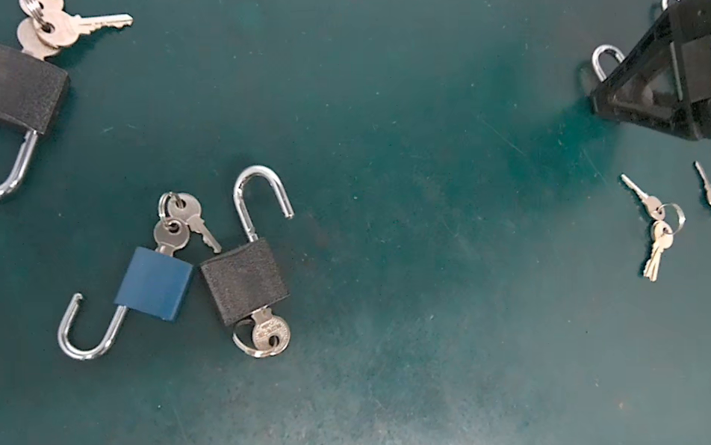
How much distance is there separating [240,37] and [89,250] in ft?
0.396

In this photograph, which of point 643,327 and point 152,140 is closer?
point 152,140

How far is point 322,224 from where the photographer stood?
0.257 metres

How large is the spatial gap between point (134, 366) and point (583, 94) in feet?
0.982

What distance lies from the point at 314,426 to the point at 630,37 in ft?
1.062

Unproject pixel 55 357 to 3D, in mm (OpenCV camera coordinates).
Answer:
(-121, 53, 213)

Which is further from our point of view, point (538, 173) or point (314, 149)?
point (538, 173)

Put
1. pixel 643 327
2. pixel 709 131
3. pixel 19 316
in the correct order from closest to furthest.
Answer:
pixel 19 316
pixel 709 131
pixel 643 327

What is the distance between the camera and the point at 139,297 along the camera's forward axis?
0.218 m

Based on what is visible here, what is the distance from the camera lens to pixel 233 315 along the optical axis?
224 millimetres

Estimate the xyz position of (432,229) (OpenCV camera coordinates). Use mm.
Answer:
(43, 4, 273)

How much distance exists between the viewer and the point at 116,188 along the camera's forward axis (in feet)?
0.773

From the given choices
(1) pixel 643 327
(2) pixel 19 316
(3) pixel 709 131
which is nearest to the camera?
(2) pixel 19 316

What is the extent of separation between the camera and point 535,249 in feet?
0.946

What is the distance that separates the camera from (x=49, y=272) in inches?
8.68

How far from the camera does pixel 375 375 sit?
9.67 inches

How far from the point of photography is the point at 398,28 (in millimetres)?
297

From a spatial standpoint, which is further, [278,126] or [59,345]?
[278,126]

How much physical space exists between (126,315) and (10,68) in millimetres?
104

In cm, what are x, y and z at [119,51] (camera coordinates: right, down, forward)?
(-10.7, -7.2, 25.1)

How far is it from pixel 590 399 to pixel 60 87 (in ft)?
0.995

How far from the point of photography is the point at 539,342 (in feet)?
0.902

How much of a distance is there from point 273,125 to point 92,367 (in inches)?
5.16
